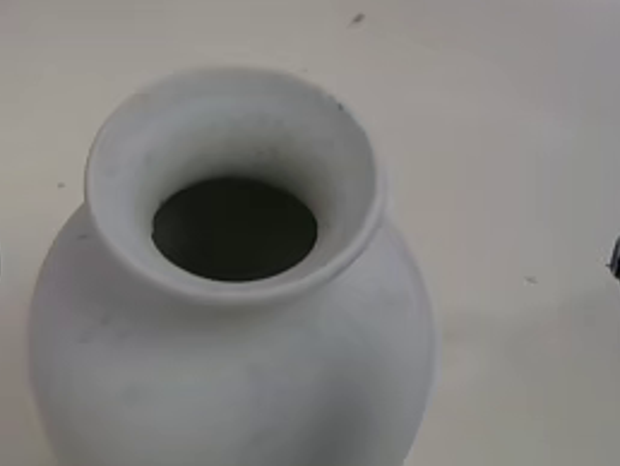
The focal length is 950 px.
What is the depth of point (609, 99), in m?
0.344
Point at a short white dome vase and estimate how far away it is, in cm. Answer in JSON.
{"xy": [234, 383], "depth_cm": 14.2}
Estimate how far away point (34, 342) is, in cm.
16.2
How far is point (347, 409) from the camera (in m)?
0.153
